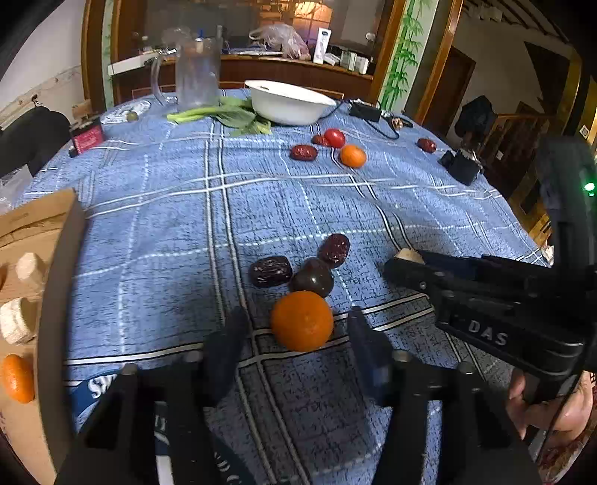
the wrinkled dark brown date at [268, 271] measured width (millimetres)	18
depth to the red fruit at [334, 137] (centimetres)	28.3
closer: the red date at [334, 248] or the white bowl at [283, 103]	red date
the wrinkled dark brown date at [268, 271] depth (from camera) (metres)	0.139
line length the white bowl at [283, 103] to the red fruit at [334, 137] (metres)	0.090
